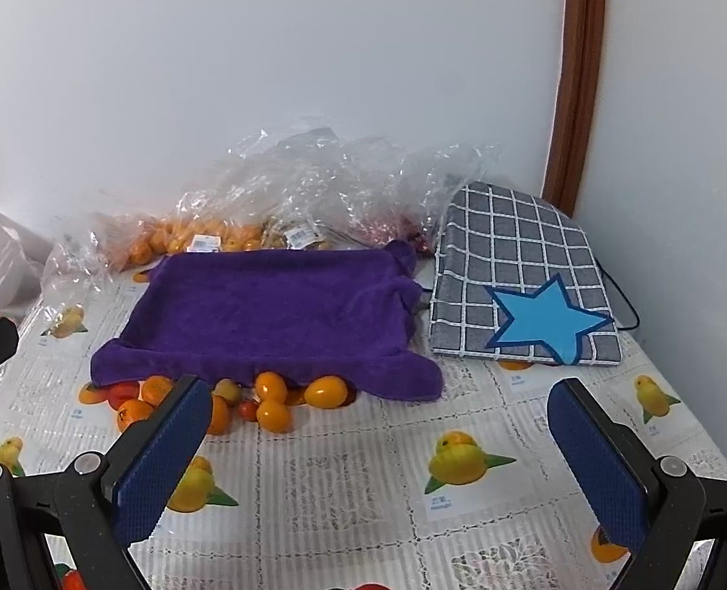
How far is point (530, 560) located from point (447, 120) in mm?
641

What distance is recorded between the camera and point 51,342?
43.3 centimetres

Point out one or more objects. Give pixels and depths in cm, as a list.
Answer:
- towel [276, 316]: 49.1 cm

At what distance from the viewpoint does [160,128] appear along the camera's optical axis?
0.569 metres

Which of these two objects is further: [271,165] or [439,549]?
[271,165]

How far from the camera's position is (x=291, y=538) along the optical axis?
0.273 m

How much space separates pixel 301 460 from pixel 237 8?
61.7cm

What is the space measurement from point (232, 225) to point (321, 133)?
20.9 centimetres

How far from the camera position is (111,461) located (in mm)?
69

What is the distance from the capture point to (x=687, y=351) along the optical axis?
424 millimetres

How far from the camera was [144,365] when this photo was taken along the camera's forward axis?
1.287 ft

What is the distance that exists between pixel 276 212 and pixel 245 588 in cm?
52.4

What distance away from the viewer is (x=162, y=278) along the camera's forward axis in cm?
50.8

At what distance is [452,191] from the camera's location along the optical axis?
534 mm

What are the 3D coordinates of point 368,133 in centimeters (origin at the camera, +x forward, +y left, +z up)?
(62.8, -0.8, 26.9)

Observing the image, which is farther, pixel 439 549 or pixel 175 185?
pixel 175 185

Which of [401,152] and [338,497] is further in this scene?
[401,152]

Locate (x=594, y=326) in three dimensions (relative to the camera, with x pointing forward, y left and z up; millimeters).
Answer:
(424, -279, -43)
